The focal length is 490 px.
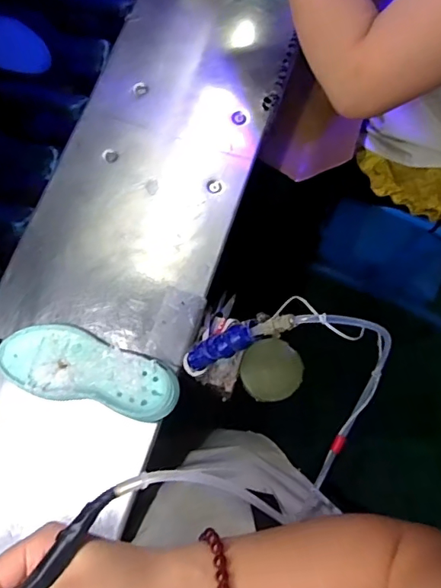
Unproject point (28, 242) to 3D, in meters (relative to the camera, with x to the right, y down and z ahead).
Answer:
(-0.230, -0.062, 0.579)

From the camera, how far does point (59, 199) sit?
599mm

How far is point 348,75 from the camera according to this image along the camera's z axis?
47.6cm

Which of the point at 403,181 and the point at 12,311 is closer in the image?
the point at 12,311

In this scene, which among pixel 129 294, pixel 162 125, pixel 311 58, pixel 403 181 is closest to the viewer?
pixel 311 58

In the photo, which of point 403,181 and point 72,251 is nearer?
point 72,251

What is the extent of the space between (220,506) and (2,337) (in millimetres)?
299

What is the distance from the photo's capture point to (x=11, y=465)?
20.60 inches

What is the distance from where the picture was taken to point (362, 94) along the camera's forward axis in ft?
1.57

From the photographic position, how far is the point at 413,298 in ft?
3.76

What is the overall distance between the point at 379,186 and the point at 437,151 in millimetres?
123

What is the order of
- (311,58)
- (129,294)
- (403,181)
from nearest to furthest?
(311,58)
(129,294)
(403,181)

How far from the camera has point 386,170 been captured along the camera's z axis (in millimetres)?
757

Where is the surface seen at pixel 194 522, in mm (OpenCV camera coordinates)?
(-27, 237, 509)

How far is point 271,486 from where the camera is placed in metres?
0.54

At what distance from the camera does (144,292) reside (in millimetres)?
583

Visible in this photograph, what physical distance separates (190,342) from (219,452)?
0.478ft

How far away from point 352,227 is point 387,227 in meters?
0.07

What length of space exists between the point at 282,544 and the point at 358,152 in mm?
596

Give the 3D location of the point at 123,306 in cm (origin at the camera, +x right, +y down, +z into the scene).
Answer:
(-11.5, 1.5, 57.6)

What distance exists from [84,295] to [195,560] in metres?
0.35

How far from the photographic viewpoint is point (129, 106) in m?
0.64

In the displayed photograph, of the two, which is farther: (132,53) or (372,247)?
(372,247)
